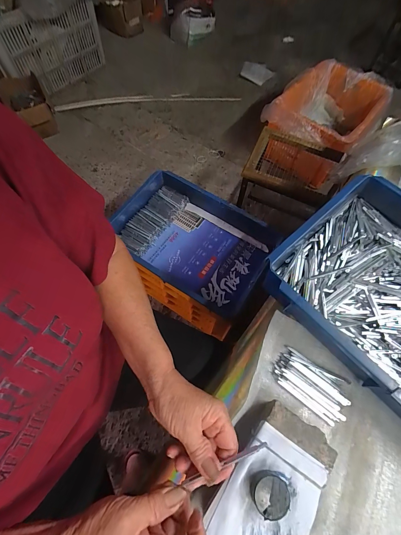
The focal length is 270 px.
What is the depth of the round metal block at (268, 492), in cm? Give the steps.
Endpoints: (270, 470), (270, 521)
True size ≈ 5.5 cm
Size in the image = 521 - 470 = 51 px
Depth = focal length × true size / size in the image = 270 × 5.5 / 51 = 29.1 cm
